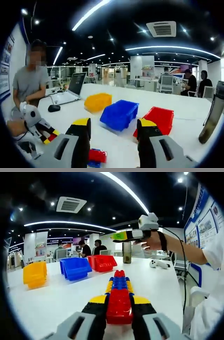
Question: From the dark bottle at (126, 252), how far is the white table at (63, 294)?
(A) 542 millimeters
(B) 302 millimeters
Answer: A

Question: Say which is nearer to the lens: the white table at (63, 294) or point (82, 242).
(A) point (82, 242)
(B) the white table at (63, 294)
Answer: B

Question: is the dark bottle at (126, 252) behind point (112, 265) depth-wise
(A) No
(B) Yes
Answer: B

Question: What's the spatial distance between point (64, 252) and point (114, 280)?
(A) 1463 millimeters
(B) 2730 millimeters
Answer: B

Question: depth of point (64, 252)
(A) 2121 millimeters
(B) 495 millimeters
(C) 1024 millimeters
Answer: A

